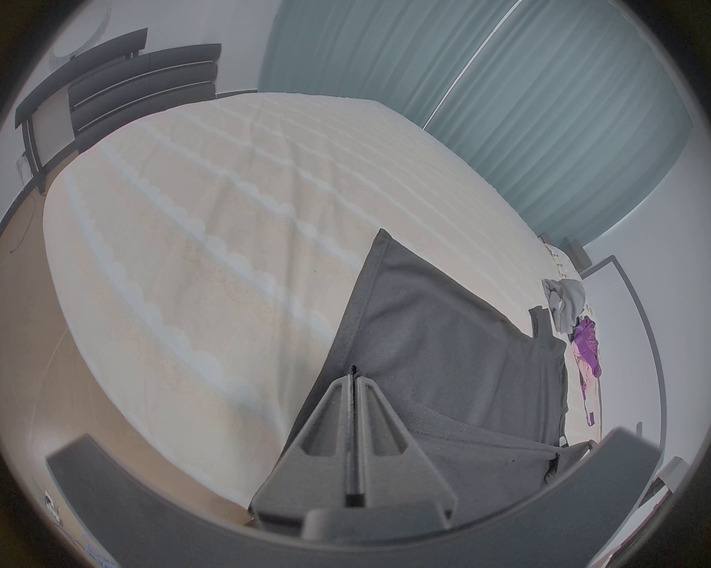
Camera-to-pixel column 334, row 155 range in mm?
293 millimetres
which is deeper pixel column 243, row 260 or pixel column 501, row 382
pixel column 501, row 382
For this image, is the camera closer to pixel column 511, row 172 or not, when compared with pixel column 383, row 350? True or false?
false
depth from camera for pixel column 334, row 309
Use mm.
165 millimetres
How far into the scene is pixel column 374, row 221, counting from the camera in mm?
244 millimetres
From pixel column 334, row 155, how far is pixel column 243, row 260 in mm?
256 millimetres
Could you tell me how far apart pixel column 334, row 309 and pixel column 511, row 172 really are in mm?
1668 millimetres
Can you estimate how far pixel column 383, row 350 is from pixel column 501, row 382 in mm?
177 millimetres
